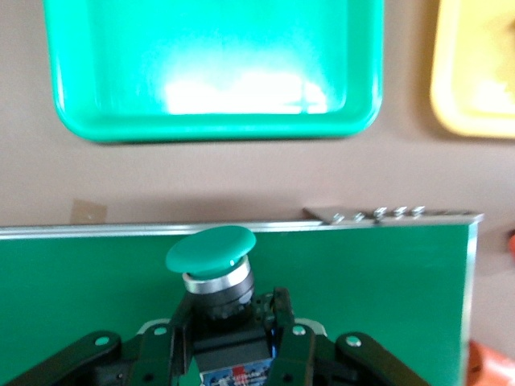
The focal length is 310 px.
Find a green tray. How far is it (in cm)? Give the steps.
Position in the image: (217, 57)
Edges: (51, 71), (382, 71)
Apparent size = 382 − 51 = 331 px
Actual size ≈ 25.4 cm
Depth = focal length × actual size / apparent size = 310 × 25.4 / 331 = 23.8 cm
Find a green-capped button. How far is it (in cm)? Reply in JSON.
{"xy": [212, 251], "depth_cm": 13.5}
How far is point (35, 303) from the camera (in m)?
0.20
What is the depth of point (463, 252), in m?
0.22
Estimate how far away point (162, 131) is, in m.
0.24
